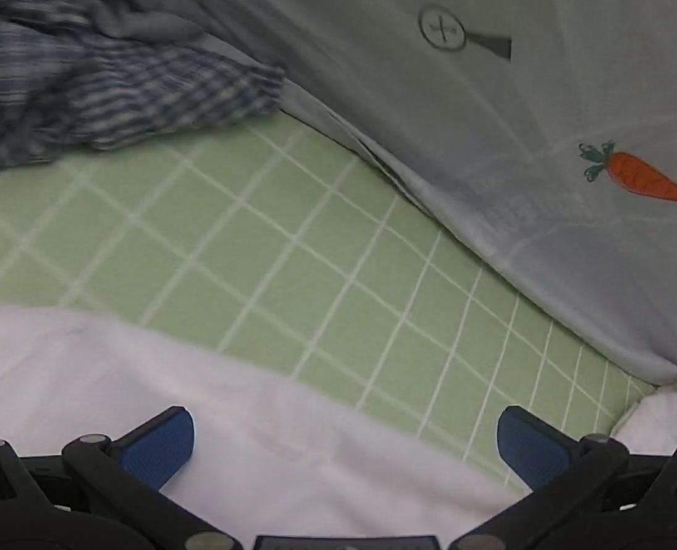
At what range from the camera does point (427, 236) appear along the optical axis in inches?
11.87

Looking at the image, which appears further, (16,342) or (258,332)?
(258,332)

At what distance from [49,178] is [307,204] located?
14.8 centimetres

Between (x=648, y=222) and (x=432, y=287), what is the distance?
0.143m

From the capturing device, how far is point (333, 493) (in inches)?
8.33

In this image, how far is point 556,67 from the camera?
19.5 centimetres

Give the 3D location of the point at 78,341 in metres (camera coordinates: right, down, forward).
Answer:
(-0.118, 0.028, 0.189)

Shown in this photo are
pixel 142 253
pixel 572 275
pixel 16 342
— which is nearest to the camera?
pixel 16 342

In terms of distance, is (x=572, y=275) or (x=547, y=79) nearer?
(x=547, y=79)

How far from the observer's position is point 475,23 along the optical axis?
0.198 meters

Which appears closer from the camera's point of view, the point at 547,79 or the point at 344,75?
the point at 547,79

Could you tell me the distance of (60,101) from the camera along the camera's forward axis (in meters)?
0.206

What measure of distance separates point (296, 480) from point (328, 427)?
3.1 cm

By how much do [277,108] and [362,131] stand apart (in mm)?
55

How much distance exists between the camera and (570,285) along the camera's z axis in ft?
1.001

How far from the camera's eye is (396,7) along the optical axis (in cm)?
21.2

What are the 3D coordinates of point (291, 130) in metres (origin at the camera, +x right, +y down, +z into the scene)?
(-0.030, -0.092, 0.288)

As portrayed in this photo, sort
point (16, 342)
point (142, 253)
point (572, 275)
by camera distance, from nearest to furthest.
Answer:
point (16, 342) < point (142, 253) < point (572, 275)

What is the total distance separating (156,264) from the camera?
22.1cm

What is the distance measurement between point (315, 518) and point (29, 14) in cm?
28.5

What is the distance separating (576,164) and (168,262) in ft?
0.734

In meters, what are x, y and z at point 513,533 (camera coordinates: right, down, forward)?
(0.027, 0.039, 0.061)

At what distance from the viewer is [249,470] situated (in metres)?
0.198
